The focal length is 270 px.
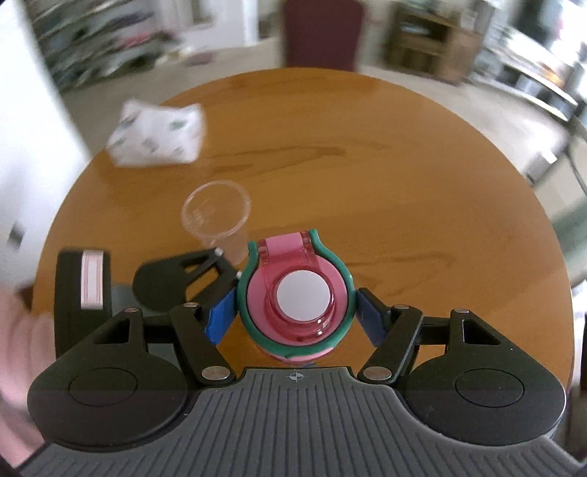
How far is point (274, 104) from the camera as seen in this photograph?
0.479 metres

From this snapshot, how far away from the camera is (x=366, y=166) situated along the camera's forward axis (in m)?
0.412

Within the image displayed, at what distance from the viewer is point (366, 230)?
0.356 metres

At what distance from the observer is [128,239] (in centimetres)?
32.6

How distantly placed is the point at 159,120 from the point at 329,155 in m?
0.274

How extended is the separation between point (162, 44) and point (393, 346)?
2923 mm

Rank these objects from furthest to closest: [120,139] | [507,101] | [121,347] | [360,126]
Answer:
1. [507,101]
2. [360,126]
3. [120,139]
4. [121,347]

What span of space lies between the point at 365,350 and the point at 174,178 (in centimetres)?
35.6

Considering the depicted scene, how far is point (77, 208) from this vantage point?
13.56 inches

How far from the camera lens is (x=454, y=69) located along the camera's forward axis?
1.852m

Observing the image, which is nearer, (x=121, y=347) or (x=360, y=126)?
(x=121, y=347)

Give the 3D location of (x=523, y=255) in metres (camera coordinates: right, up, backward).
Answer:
(0.390, -0.025, -0.355)

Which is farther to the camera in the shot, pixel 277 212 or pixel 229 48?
pixel 229 48

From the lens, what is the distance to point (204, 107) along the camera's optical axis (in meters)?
0.471

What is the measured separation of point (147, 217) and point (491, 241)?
0.524 metres

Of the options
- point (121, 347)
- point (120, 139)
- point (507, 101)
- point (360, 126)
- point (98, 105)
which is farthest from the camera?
point (507, 101)

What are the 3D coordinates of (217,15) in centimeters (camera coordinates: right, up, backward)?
(-74.0, 204.2, -177.3)

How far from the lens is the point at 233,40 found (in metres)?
2.021

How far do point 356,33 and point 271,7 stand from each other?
1.944m

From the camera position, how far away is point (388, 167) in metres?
0.415

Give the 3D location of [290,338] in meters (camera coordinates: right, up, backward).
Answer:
(-0.004, -0.044, -0.118)

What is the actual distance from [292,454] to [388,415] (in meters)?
0.021

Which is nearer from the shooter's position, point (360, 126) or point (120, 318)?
point (120, 318)
